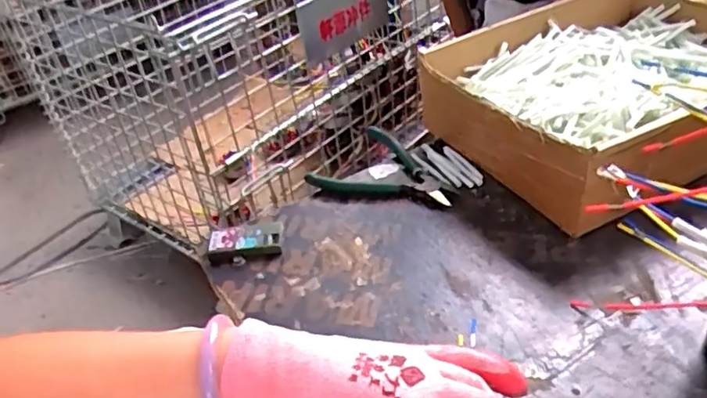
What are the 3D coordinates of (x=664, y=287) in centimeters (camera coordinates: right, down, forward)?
(24.2, 6.9, 47.2)

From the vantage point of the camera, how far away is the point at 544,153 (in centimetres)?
49.6

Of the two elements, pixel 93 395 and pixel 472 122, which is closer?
pixel 93 395

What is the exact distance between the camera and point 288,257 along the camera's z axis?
0.547m

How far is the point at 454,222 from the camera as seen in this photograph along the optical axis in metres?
0.556

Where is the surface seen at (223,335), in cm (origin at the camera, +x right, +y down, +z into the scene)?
(-7.7, 8.1, 35.9)

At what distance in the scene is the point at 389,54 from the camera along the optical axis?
4.396 feet

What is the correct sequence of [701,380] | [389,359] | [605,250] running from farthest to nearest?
[605,250]
[701,380]
[389,359]

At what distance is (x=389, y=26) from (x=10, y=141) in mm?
1443

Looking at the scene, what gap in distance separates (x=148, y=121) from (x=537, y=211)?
37.12 inches

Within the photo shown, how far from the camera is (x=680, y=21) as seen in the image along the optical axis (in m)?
0.688

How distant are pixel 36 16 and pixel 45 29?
2.9cm

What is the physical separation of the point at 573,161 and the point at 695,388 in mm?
181

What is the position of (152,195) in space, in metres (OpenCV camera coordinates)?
(-0.436, -0.008, 1.320)

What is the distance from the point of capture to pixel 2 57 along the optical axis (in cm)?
190.9

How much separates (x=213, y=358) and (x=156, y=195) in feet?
3.373

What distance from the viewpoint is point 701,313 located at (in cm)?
44.4

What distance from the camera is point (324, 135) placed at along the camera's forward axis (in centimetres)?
134.6

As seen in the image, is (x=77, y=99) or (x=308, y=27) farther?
(x=77, y=99)

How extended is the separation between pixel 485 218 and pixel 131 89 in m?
0.948

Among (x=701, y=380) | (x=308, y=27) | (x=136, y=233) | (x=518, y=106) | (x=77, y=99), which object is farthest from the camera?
(x=136, y=233)

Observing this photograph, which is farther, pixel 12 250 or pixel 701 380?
pixel 12 250

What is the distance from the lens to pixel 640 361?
0.422 meters
